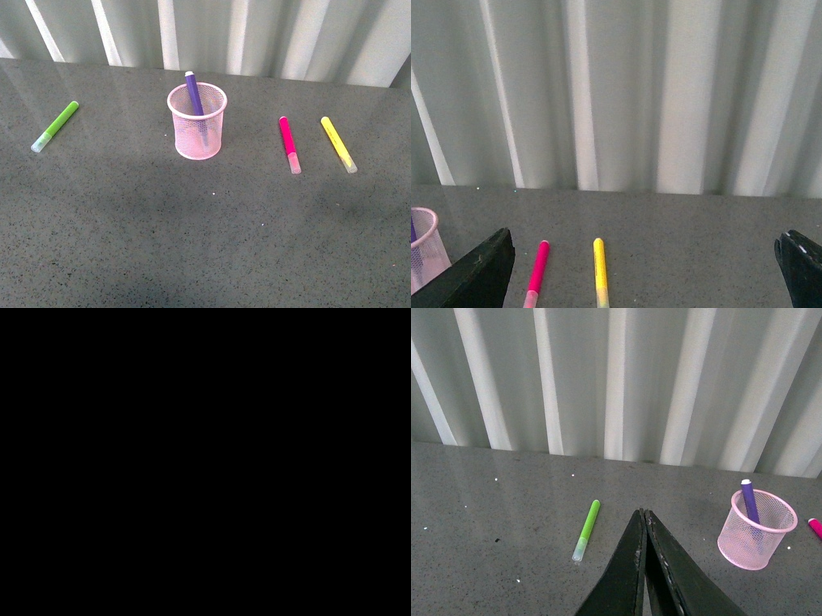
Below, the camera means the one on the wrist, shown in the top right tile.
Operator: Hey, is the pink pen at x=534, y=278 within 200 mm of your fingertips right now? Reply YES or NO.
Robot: NO
